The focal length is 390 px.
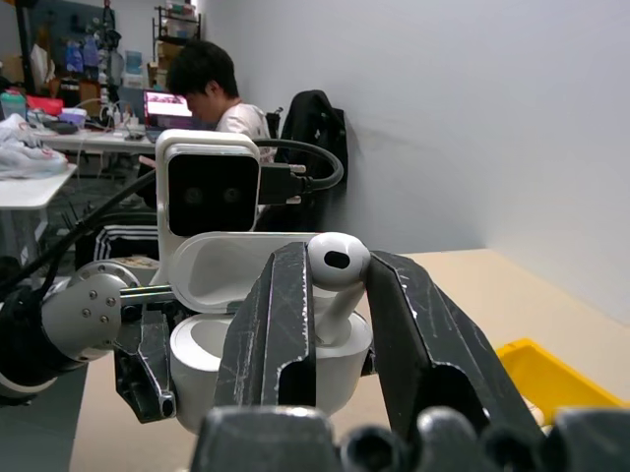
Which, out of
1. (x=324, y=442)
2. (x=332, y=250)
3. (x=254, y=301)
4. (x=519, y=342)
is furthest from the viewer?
(x=519, y=342)

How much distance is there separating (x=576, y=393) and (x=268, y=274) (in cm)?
41.5

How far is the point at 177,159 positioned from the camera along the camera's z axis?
0.163m

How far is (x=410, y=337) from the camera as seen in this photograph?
0.212 feet

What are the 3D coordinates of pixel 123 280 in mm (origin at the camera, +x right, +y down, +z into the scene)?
(-115, 28, 241)

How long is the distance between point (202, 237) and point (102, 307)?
0.412 feet

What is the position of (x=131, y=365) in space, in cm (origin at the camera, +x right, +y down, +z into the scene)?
(-5.9, 4.3, 12.7)

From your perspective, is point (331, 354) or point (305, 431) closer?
point (305, 431)

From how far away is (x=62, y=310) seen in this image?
23.7cm

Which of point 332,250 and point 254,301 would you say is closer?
point 254,301

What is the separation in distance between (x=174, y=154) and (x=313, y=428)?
14.2cm

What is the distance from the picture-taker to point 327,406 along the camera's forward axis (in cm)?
11.3

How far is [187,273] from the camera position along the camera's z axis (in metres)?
0.147

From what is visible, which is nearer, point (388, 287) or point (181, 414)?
point (388, 287)

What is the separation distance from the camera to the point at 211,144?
0.172 meters

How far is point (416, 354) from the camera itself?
6.2 cm

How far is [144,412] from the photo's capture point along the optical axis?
0.119 metres

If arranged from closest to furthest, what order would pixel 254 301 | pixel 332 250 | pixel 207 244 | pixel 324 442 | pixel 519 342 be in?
pixel 324 442
pixel 254 301
pixel 332 250
pixel 207 244
pixel 519 342

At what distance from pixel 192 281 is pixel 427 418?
11.4 centimetres

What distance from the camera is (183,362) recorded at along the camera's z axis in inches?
4.30

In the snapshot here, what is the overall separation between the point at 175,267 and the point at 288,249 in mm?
74

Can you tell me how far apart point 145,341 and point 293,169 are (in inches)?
4.45

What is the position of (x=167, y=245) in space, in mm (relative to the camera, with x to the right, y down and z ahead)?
(-65, 4, 178)
